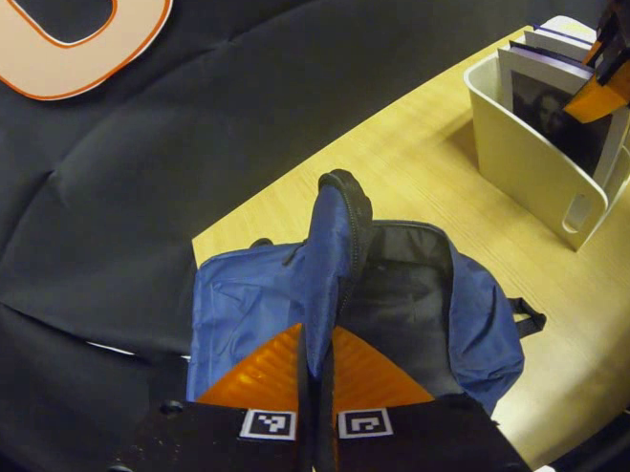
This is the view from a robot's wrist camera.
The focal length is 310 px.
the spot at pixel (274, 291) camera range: 39.4 centimetres.
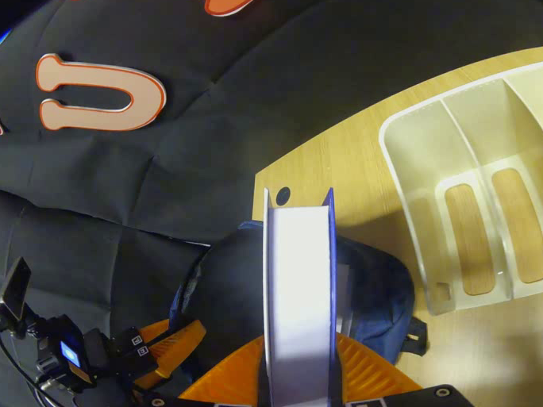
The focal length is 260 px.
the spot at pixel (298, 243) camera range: 12.3 centimetres.
